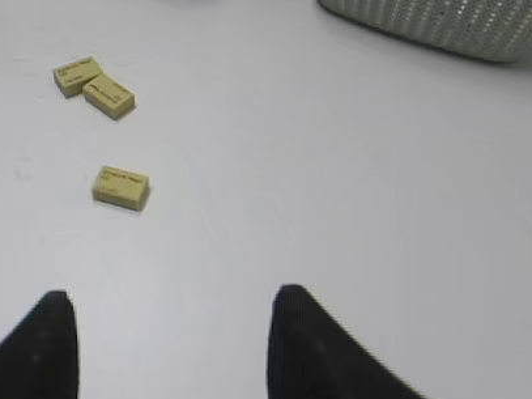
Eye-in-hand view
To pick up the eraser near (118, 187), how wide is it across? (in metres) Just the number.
0.021

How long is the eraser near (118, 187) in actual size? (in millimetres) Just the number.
32

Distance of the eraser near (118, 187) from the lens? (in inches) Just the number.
15.1

